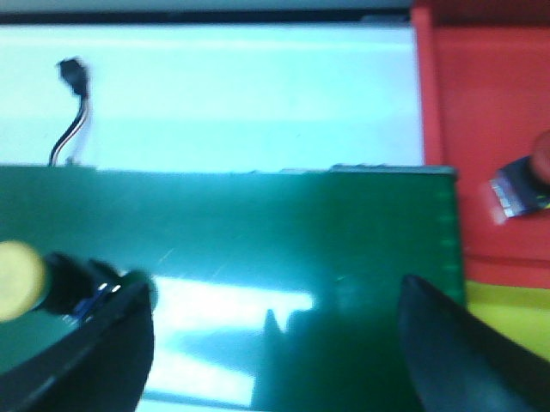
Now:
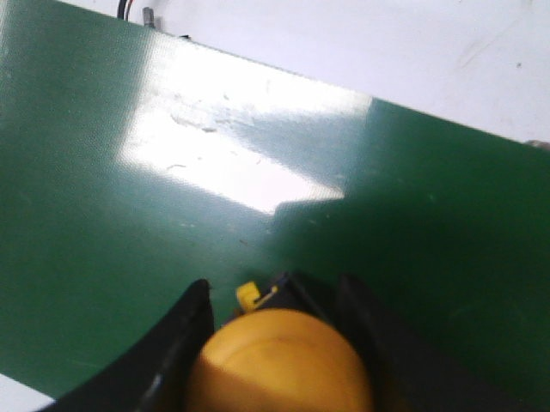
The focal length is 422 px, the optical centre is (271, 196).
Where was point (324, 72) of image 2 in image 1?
[191, 165]
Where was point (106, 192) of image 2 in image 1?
hidden
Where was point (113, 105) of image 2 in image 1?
[52, 214]
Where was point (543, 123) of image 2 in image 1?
[326, 159]
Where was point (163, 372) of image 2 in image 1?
on the gripper
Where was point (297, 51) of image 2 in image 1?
[171, 158]
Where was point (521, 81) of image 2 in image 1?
[307, 139]
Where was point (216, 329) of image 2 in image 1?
on the gripper
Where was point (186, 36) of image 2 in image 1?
[98, 167]
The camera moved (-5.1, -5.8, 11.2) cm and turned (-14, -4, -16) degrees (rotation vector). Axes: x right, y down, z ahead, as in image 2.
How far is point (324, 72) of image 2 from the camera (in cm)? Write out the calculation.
Match in image 1: (191, 165)
Lens distortion: small
With the camera's turn undone = (191, 165) rotated by (14, 4, 16) degrees = (244, 41)
Parallax in x = 244 − 324 = -80 px
Pixels from centre = 244 − 271 = -27 px
Depth = (focal length × move right − pixels from centre × move ahead) / parallax = (422 × (-5.1) − (-27) × 11.2) / (-80) = (-2152.2 − (-302.4)) / (-80) = -1849.8 / (-80) = 23.1 cm
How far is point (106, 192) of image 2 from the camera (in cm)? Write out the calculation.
Match in image 1: hidden, so can't triangulate
Depth ≈ 16.8 cm
